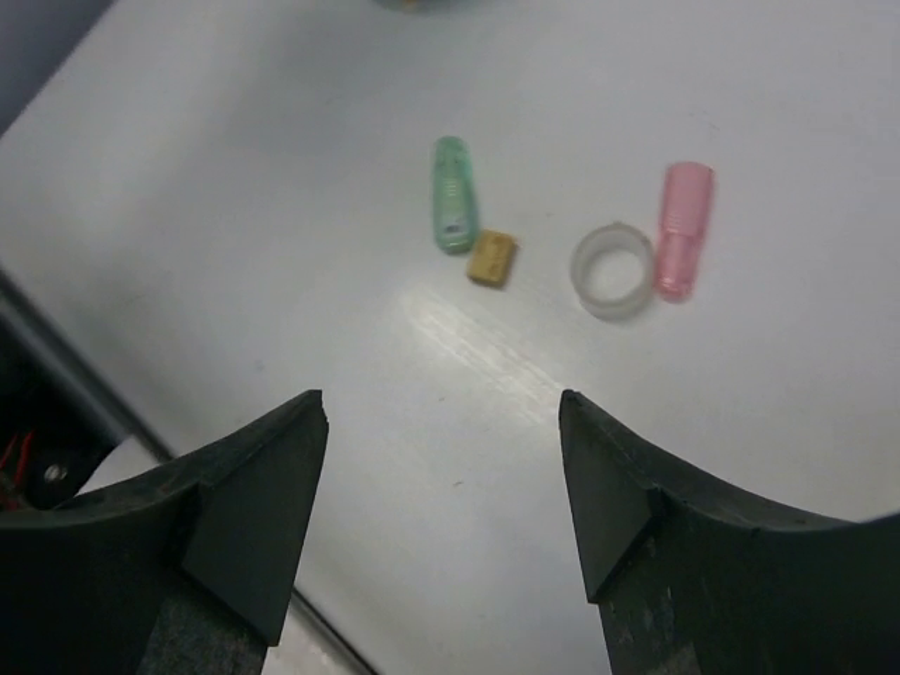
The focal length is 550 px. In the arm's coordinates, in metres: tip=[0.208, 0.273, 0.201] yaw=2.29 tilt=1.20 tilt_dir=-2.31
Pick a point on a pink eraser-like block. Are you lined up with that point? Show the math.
Pink eraser-like block: pixel (689, 179)
Where the gripper would land if lowered straight down: (541, 461)
Gap right in the image ≈ 0.098 m
Gap up in the image ≈ 0.162 m
Image right, in the arm's axes = (cos(yaw), sin(yaw)) = (cos(2.29), sin(2.29)) = (-0.659, 0.752)
Image up, in the arm's axes = (-sin(yaw), cos(yaw)) = (-0.752, -0.659)
Move = gap right · image right + gap up · image up = 0.098 · (-0.659, 0.752) + 0.162 · (-0.752, -0.659) = (-0.186, -0.033) m
Target = tip + move = (0.208, 0.273) + (-0.186, -0.033) = (0.022, 0.240) m
Distance to move = √((-0.186)² + (-0.033)²) = 0.189 m
Lined up (within 0.02 m)? 0.189 ≥ 0.02, so no
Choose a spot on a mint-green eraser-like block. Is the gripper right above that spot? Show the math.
Mint-green eraser-like block: pixel (452, 175)
Where the gripper would land if lowered straight down: (541, 461)
Gap right in the image ≈ -0.050 m
Gap up in the image ≈ 0.189 m
Image right, in the arm's axes = (cos(yaw), sin(yaw)) = (cos(2.29), sin(2.29)) = (-0.659, 0.752)
Image up, in the arm's axes = (-sin(yaw), cos(yaw)) = (-0.752, -0.659)
Move = gap right · image right + gap up · image up = -0.050 · (-0.659, 0.752) + 0.189 · (-0.752, -0.659) = (-0.109, -0.162) m
Target = tip + move = (0.208, 0.273) + (-0.109, -0.162) = (0.099, 0.111) m
Distance to move = √((-0.109)² + (-0.162)²) = 0.195 m
Lined up (within 0.02 m)? 0.195 ≥ 0.02, so no
